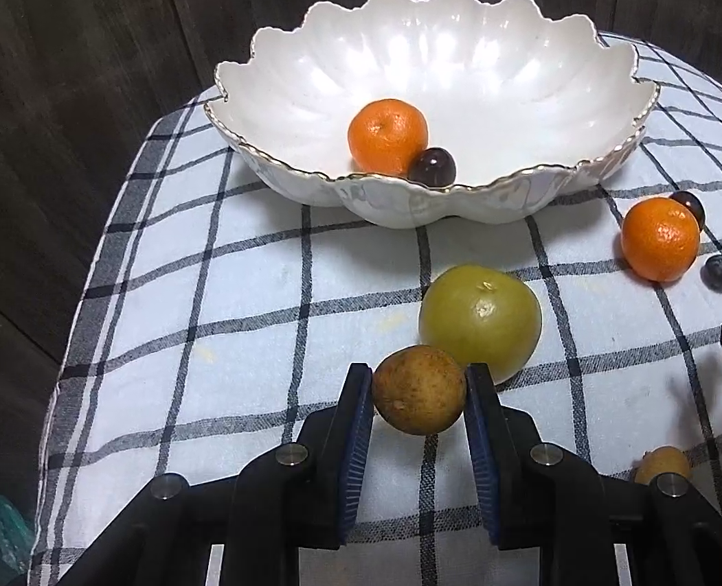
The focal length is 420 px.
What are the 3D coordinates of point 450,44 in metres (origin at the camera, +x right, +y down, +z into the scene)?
(0.072, -0.214, 0.312)

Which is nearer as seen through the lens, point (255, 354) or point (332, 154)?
point (255, 354)

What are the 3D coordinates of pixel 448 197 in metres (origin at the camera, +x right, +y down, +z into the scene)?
(0.034, -0.037, 0.160)

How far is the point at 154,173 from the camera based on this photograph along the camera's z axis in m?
0.30

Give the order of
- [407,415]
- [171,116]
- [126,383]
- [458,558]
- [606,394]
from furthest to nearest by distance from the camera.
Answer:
[171,116], [126,383], [606,394], [458,558], [407,415]

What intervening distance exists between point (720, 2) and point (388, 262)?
566 mm

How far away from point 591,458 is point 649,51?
433mm

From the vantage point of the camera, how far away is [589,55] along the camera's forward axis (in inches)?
9.52

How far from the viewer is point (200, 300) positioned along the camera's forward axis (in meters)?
0.22

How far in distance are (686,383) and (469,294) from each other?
11.4 cm

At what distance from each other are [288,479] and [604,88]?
29.0cm

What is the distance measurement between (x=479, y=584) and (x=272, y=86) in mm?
319

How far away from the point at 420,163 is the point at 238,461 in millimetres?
171

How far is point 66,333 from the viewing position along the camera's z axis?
0.49 m

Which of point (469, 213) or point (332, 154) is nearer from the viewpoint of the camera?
point (469, 213)

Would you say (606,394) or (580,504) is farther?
(606,394)

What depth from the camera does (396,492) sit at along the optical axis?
148 millimetres

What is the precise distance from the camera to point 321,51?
30.4 cm

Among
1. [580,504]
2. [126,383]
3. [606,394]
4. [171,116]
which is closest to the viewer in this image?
[580,504]

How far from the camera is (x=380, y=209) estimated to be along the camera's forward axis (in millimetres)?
170

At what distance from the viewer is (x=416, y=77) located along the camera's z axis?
318 mm

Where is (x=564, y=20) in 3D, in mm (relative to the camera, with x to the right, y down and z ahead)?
(157, -218, 256)

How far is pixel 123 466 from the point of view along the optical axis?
164 mm
